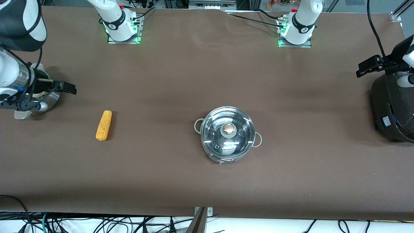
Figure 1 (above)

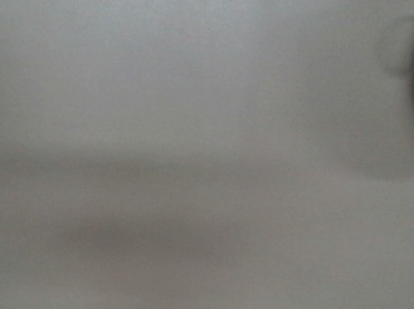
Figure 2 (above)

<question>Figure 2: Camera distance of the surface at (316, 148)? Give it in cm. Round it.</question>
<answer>The camera is 62 cm from the surface at (316, 148).</answer>
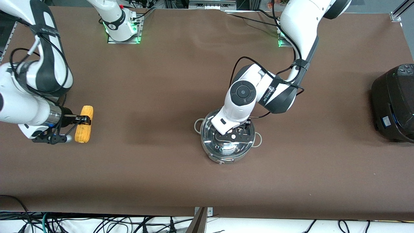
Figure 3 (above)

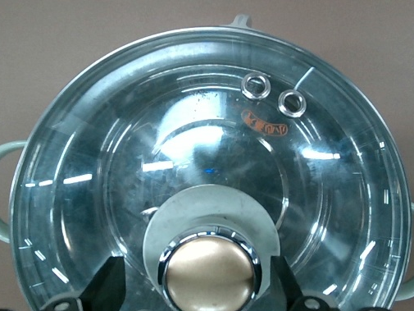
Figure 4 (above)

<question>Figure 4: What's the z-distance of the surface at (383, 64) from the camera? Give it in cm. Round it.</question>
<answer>The surface at (383, 64) sits about 31 cm away.</answer>
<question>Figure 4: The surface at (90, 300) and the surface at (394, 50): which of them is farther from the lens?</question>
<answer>The surface at (394, 50).</answer>
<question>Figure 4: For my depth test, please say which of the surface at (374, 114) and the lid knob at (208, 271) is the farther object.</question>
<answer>The farther one is the surface at (374, 114).</answer>
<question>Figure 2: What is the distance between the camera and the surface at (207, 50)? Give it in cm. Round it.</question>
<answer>I'd estimate 58 cm.</answer>
